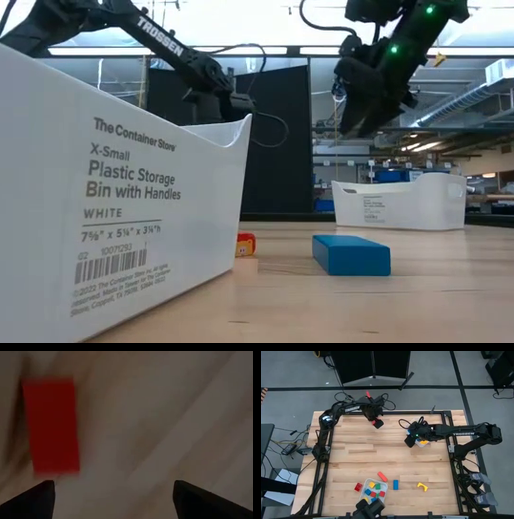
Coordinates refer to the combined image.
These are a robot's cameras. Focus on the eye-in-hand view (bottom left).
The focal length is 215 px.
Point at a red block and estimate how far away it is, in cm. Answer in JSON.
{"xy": [52, 426], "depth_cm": 13.1}
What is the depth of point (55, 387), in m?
0.126
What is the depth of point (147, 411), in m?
0.149
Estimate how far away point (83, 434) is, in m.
0.150
